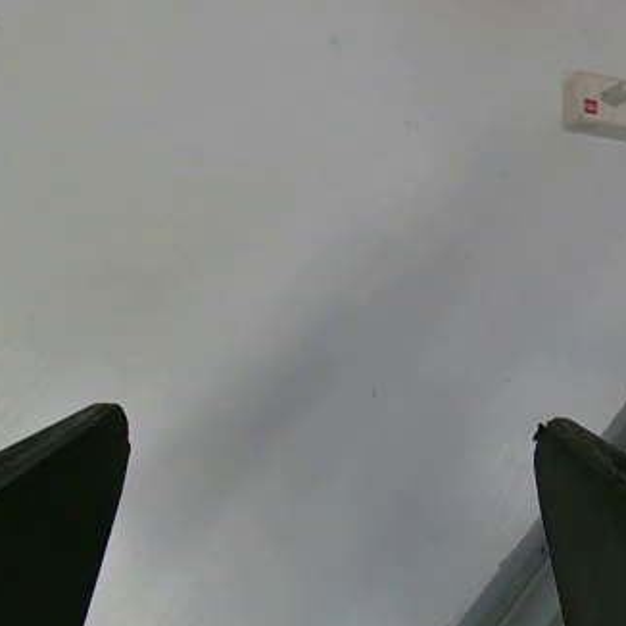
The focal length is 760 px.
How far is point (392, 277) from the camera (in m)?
0.398
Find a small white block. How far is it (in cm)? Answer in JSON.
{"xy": [607, 106], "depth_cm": 43.0}
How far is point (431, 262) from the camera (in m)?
0.405
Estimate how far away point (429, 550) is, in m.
0.380
